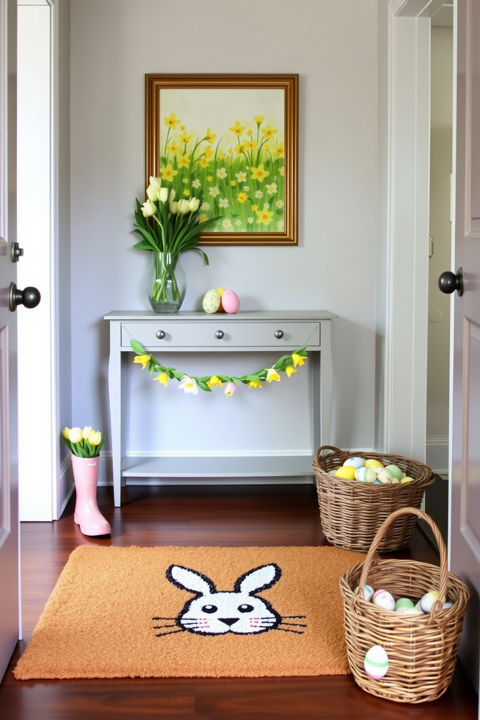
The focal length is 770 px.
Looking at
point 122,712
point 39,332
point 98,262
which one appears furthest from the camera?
point 98,262

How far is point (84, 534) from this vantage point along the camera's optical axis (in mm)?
3014

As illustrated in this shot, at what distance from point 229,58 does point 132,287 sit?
1173 mm

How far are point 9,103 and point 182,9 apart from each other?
6.42 feet

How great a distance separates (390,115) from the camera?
11.1 ft

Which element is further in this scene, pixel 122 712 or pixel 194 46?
pixel 194 46

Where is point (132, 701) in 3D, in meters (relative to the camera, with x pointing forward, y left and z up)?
(1.84, 0.26, -0.81)

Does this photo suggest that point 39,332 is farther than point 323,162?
No

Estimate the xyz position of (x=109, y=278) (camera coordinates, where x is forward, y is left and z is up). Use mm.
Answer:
(3713, 629, 392)

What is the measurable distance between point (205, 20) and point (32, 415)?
2.01 metres

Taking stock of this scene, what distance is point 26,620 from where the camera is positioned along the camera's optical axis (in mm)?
2256

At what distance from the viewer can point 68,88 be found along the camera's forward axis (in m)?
3.57

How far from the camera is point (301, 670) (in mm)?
1973

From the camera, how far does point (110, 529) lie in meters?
3.02

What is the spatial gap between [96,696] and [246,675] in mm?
374

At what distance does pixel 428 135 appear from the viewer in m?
3.33

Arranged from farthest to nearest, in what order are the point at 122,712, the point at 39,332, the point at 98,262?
the point at 98,262 → the point at 39,332 → the point at 122,712

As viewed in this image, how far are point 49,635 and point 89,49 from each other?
8.77 ft

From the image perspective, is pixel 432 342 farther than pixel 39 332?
Yes

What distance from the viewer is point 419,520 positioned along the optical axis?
3135 mm

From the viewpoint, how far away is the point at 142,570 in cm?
262

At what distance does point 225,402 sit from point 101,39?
1813 mm

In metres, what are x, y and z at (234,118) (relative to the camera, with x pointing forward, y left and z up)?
(3.66, 0.02, 1.14)
